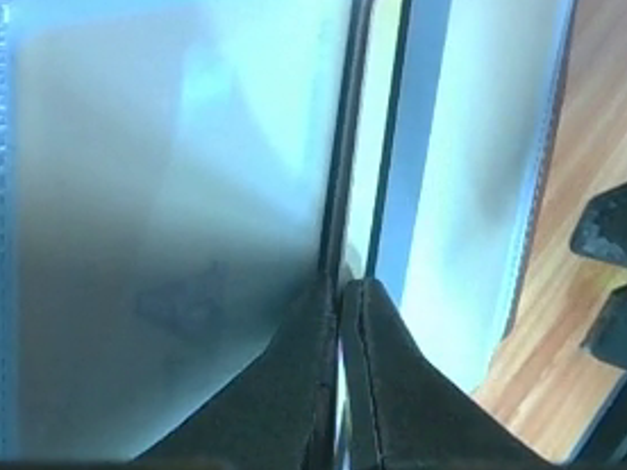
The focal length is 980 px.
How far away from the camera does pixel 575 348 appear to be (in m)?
0.28

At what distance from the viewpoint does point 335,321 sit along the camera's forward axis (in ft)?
0.41

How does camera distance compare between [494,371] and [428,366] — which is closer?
[428,366]

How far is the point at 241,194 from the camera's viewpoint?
0.412ft

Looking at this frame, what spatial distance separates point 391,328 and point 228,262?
1.00 inches

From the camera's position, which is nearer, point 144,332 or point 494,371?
point 144,332

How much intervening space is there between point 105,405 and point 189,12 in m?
0.05

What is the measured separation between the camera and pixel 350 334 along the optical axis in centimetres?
11.8

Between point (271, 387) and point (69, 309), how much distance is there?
29mm

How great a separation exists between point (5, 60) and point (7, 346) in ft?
0.10

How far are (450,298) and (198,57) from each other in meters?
0.08

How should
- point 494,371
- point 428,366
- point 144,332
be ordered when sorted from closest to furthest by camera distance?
point 428,366, point 144,332, point 494,371

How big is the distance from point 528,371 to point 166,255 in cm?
16.4

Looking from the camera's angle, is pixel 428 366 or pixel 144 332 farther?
pixel 144 332

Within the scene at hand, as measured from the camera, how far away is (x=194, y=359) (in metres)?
0.13

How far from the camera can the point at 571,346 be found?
0.919ft

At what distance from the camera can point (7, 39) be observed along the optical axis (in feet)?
0.31

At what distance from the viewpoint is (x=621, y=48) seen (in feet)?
0.75

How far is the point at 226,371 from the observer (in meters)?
0.14

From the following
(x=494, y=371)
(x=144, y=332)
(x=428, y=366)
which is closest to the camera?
(x=428, y=366)

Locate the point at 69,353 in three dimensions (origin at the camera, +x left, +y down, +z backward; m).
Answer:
(0.028, 0.013, -0.114)

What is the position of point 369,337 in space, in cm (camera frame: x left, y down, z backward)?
(-0.6, 1.1, -11.1)

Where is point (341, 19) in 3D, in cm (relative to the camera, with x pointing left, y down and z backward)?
(-0.4, -2.8, -12.7)
